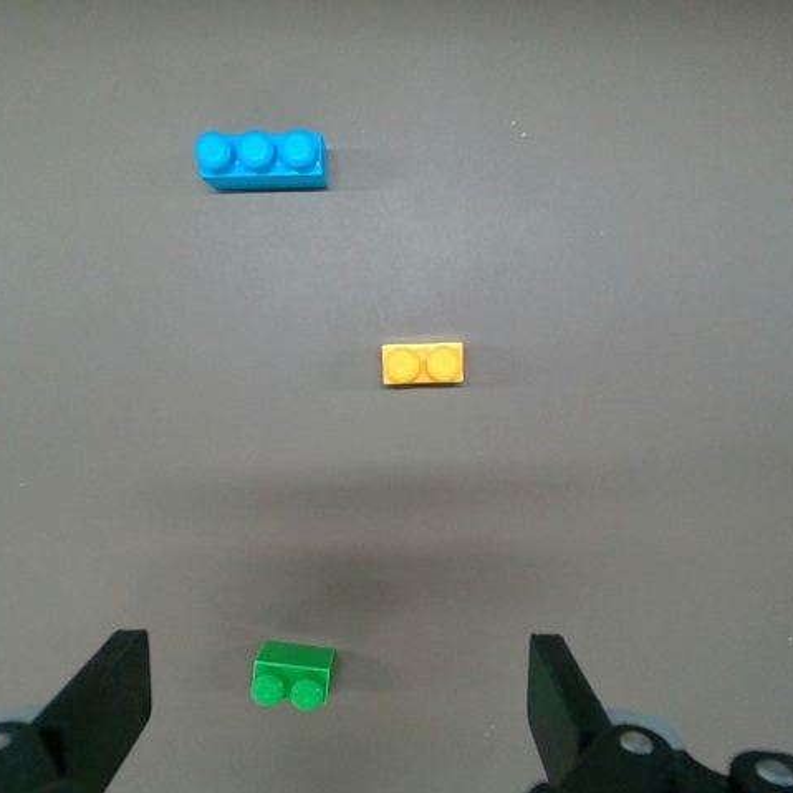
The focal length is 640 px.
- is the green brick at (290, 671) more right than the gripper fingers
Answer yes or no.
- No
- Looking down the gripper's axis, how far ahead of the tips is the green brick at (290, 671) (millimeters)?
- The green brick at (290, 671): 344 millimeters.
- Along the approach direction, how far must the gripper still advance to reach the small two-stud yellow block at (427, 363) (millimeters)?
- Approximately 338 millimeters.
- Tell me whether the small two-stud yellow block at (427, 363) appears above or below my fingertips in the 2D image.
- The small two-stud yellow block at (427, 363) appears above the fingertips in the 2D image.
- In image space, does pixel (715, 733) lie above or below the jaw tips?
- Pixel (715, 733) appears below the jaw tips in the image.
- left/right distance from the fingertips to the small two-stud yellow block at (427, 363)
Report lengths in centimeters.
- 4.5 centimeters to the right.
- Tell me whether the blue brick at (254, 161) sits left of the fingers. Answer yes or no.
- Yes
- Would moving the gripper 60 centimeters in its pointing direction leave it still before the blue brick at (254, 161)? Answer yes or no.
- No
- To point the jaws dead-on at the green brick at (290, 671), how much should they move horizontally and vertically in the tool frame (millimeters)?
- Move the gripper 66 millimeters to the left and 187 millimeters down.
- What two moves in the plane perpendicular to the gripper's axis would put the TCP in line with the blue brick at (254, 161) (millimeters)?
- The in-plane displacement from the gripper axis to the blue brick at (254, 161) amounts to 86 millimeters to the left and 215 millimeters up.
